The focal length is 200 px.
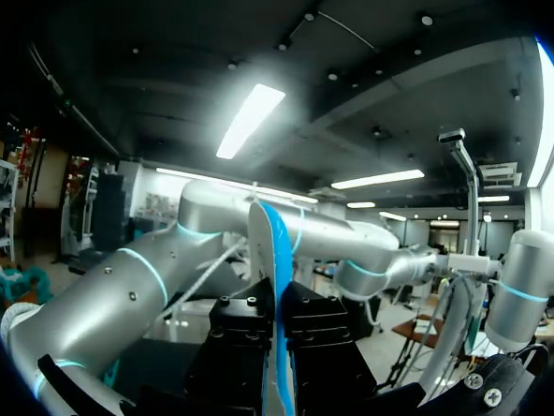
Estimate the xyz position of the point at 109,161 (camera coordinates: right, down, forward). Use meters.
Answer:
(-4.531, -1.269, 3.832)

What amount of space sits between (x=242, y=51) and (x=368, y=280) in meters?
2.334

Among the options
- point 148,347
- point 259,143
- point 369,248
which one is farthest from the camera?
point 259,143

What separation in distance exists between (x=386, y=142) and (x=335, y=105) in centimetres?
146.5

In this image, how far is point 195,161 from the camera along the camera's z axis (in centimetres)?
449.3

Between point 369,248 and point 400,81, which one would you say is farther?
point 400,81

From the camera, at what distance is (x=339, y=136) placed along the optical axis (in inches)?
121.54

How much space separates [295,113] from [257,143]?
1198mm

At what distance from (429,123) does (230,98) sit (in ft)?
9.707

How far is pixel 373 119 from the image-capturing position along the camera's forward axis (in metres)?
2.477

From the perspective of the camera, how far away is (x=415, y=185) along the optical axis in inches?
165.61

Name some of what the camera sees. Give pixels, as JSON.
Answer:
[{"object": "insole", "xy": [274, 261]}]

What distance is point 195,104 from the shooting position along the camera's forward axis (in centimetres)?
262.0

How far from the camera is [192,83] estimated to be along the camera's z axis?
85.51 inches

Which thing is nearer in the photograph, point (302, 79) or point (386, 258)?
point (386, 258)

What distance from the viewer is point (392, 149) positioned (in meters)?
3.098

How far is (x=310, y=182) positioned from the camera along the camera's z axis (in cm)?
534.0

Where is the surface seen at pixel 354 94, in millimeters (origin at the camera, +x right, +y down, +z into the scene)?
(862, -1274, 1831)
